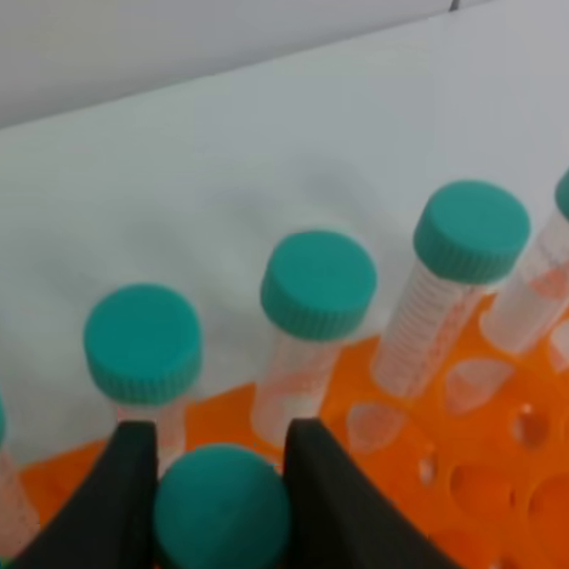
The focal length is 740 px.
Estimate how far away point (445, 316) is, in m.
0.172
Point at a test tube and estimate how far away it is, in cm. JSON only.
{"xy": [222, 512], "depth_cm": 10.0}
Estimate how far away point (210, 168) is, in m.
0.338
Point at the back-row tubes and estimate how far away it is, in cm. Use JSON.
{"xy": [318, 283], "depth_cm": 14.2}
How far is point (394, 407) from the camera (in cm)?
20.1
